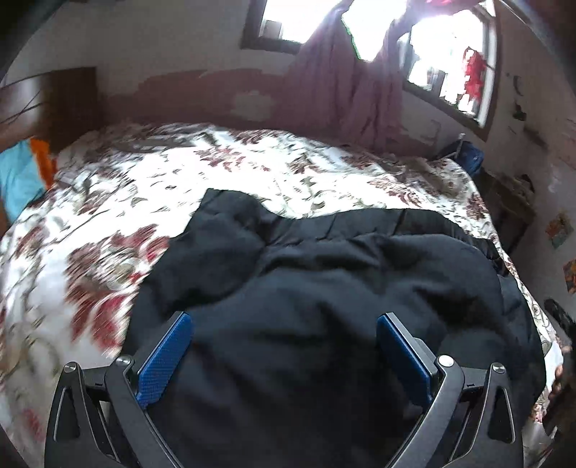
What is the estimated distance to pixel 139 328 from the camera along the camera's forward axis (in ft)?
0.379

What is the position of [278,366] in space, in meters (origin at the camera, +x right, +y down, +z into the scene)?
(-0.003, 0.060, 0.103)

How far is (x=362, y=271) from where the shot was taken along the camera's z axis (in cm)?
15.5

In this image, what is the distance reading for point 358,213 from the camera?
0.734 feet

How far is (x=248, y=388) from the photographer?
3.73 inches

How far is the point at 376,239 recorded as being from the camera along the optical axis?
17.8 cm

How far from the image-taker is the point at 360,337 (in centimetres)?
11.0

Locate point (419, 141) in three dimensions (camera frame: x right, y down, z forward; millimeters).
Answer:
(840, -673, 1079)

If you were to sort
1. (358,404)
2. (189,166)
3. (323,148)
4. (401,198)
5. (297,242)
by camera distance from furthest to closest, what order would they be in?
(323,148) → (401,198) → (189,166) → (297,242) → (358,404)

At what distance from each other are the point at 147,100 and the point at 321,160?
40.23 inches

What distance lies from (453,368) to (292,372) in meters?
0.077

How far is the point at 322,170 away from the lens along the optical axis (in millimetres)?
679

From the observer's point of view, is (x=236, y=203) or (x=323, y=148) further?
(x=323, y=148)

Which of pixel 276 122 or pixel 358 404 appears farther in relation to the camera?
pixel 276 122

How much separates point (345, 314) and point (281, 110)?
3.700 feet

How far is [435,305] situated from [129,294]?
0.247 metres

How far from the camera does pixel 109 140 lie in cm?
69.9

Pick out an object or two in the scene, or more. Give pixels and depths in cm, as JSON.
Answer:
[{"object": "large black garment", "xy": [317, 288], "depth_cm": 13.5}]
